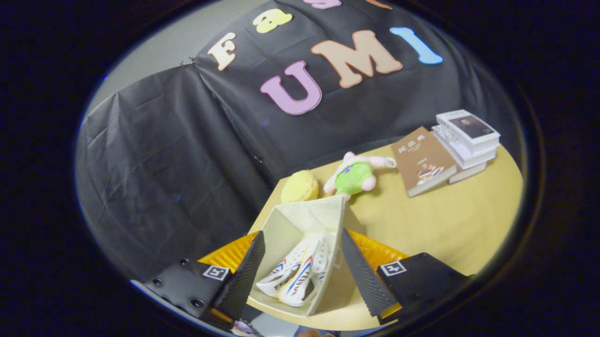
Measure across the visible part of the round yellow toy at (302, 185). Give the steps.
Real size: about 15.2 cm
Edges: (282, 188), (319, 184)
Size in pixels = sqrt((319 - 282)^2 + (188 - 184)^2) = 37 px
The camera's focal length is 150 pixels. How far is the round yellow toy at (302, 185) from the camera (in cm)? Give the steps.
Distance from the camera = focal length * real size / size in pixels = 150 * 15.2 / 37 = 61.6 cm
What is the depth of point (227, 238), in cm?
76.1
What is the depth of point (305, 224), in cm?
40.2
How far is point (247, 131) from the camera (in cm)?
92.9
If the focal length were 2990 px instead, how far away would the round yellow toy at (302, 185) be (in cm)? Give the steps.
Distance from the camera = focal length * real size / size in pixels = 2990 * 15.2 / 37 = 1228.3 cm
